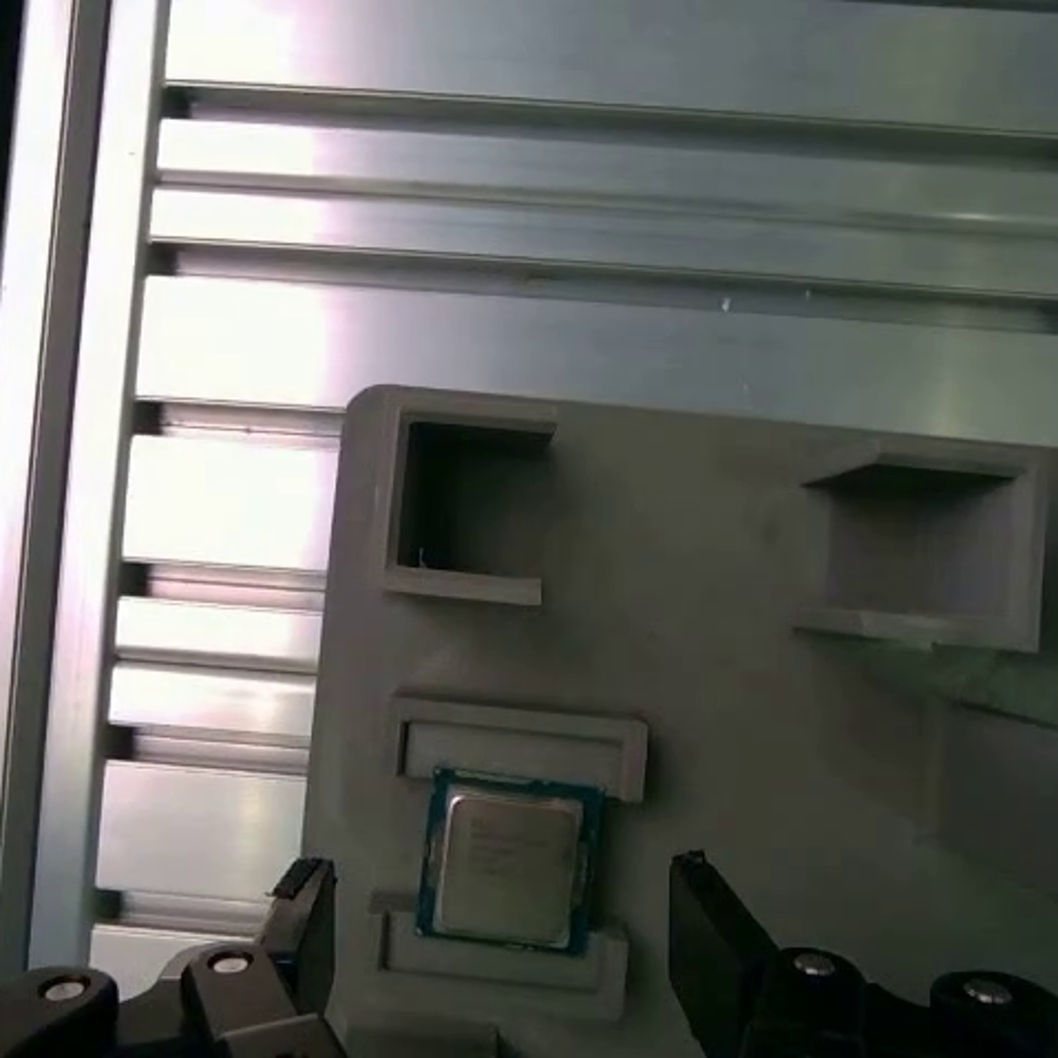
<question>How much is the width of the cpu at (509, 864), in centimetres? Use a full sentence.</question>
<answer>Side to side, the width of the cpu at (509, 864) is about 3.8 cm.</answer>
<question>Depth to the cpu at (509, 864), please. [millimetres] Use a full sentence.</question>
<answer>From the viewpoint of this photo, the cpu at (509, 864) is 188 mm away.</answer>
